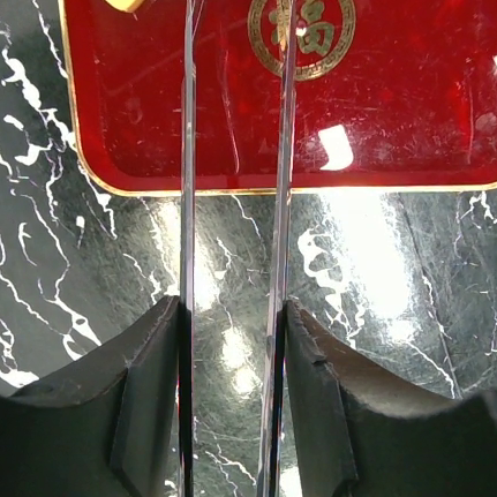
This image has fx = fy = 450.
If I crop the image to keep only what lies left of the gripper, will the gold emblem located at 325,23 still be in the crop?
No.
To drag the glossy red tray located at 423,72 away from the centre of the photo, which way should it be pulled, right or left?
Right.
In an image editor, if I drag the gold emblem located at 325,23 horizontally until it overlaps the gripper, which direction, left or right, do I drag?
Left.
